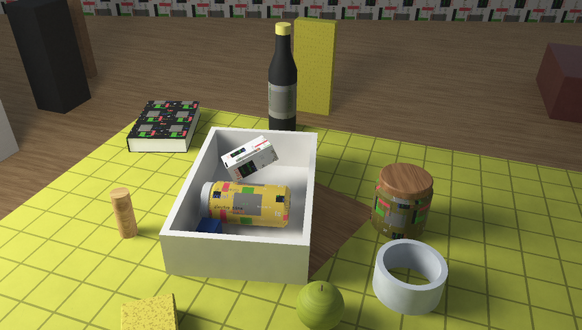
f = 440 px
Prompt: How far apart are the cylinder at pixel (123, 212) and the bottle at pixel (282, 82) in real space, point to point?
[A] 22.7 cm
[B] 40.7 cm
Response: B

Prompt: Depth estimate for pixel (243, 202), please.
[A] 112.0 cm
[B] 67.5 cm
[C] 185.6 cm
Response: B

Prompt: Tell me if the jar at pixel (401, 201) is beyond 100 cm from the camera.
[A] No
[B] Yes
Response: A

